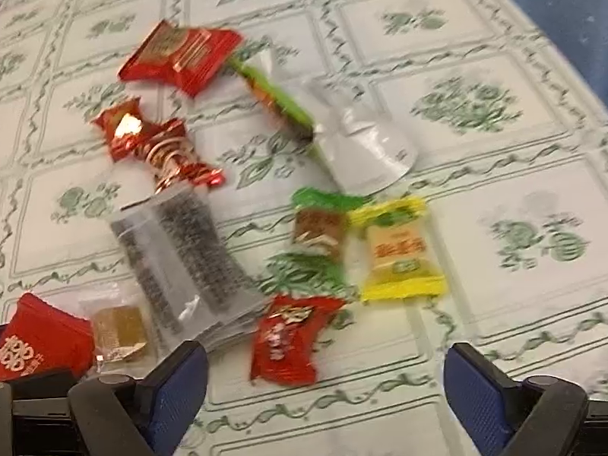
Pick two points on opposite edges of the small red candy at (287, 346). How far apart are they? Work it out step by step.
Real span ≈ 3.5 cm
Edges: (274, 383), (306, 297)
Span in pixels = √((306 − 274)² + (383 − 297)²) = 92 px
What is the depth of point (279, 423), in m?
0.194
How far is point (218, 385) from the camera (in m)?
0.206
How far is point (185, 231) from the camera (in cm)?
23.1
